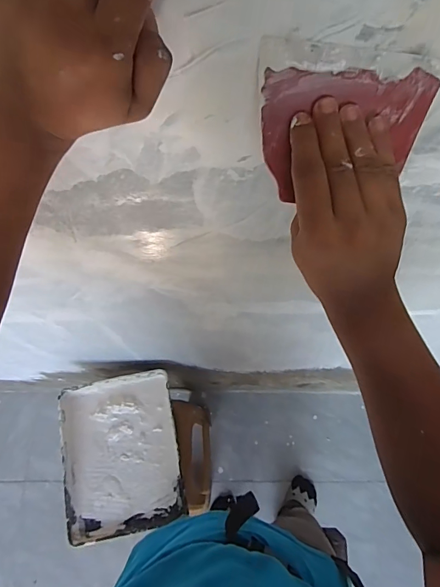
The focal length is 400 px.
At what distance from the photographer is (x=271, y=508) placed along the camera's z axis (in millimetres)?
1340

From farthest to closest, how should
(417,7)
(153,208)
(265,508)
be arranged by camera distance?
(265,508), (153,208), (417,7)

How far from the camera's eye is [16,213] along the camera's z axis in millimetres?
270

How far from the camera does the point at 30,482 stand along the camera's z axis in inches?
54.31

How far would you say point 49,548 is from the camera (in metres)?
1.292

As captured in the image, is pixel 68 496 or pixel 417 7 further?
pixel 68 496

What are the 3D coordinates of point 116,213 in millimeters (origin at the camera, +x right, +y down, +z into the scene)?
(-111, -86, 431)

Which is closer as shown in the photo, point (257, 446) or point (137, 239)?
point (137, 239)

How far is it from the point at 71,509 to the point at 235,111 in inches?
37.34

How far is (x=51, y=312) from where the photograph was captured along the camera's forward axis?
71.1 cm

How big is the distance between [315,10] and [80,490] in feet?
3.351

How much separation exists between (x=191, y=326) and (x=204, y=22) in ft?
1.904

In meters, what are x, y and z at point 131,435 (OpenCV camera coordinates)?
(-0.221, 0.353, 1.002)

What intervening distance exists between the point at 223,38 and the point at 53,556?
152.7 centimetres

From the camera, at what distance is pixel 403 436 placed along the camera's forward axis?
0.338 meters

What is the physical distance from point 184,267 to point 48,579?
4.119 feet

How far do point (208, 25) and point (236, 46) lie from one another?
23 millimetres

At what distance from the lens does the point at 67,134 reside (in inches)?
10.26

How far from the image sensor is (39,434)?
145.2 centimetres

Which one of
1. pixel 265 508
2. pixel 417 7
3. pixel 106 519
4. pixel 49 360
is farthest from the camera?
pixel 265 508

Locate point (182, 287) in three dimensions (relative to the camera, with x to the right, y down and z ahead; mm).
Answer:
(-56, -9, 599)

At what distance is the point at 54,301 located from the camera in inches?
25.65

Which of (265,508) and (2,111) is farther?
(265,508)
